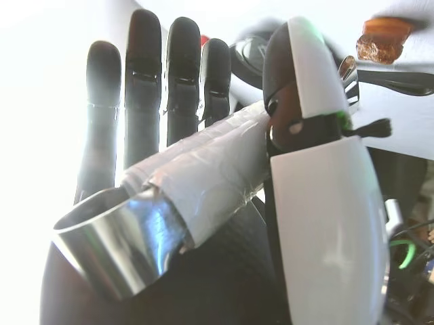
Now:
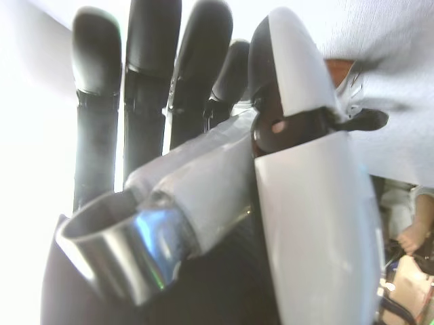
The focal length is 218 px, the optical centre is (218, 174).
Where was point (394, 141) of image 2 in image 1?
out of view
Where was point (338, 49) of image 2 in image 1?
[400, 8]
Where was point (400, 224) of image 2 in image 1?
out of view
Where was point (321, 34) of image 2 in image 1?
out of view
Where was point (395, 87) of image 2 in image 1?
out of view
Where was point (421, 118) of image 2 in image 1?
out of view
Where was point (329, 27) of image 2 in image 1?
out of view
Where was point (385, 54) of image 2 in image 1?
out of view
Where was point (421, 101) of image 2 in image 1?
out of view
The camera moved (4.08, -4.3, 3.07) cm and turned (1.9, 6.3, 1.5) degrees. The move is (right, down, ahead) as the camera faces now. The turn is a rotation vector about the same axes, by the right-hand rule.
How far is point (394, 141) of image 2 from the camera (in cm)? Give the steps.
Same point in image 1: out of view, so can't triangulate
Estimated depth ≈ 31.6 cm
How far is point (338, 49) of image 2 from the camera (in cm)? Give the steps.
Same point in image 1: (400, 8)
Lens distortion: too large to triangulate
Estimated depth ≈ 17.2 cm
